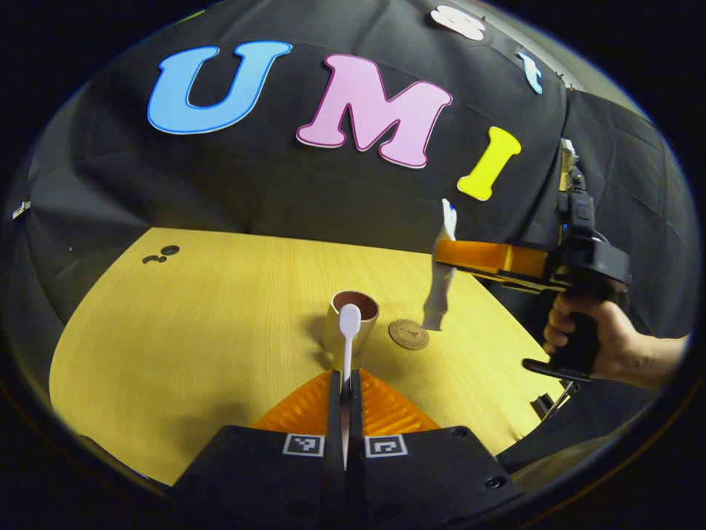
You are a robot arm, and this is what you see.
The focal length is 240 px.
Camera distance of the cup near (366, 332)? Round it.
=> Estimated at 14 in.
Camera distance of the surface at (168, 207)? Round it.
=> Estimated at 19 in.
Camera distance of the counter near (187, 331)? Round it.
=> Estimated at 12 in.
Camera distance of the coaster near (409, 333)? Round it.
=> Estimated at 18 in.
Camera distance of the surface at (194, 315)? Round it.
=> Estimated at 13 in.
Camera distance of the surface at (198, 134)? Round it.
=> Estimated at 15 in.
